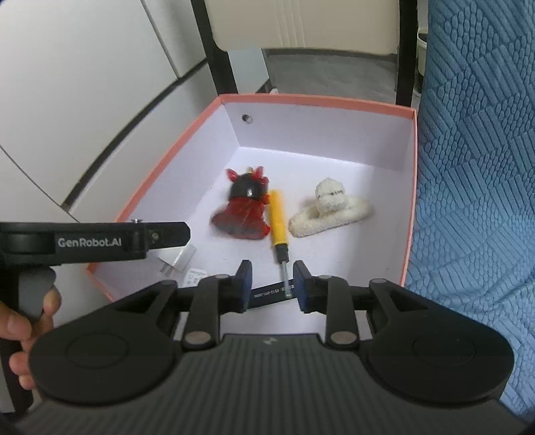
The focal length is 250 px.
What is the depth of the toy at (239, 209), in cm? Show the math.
True size: about 8.8 cm
Edges: (238, 175), (241, 238)
Size in the image = sqrt((241 - 238)^2 + (238 - 175)^2) = 63 px
Distance = focal length * true size / size in the image = 250 * 8.8 / 63 = 34.9 cm
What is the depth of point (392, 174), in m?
0.345
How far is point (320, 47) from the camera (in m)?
0.290
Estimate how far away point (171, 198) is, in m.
0.347
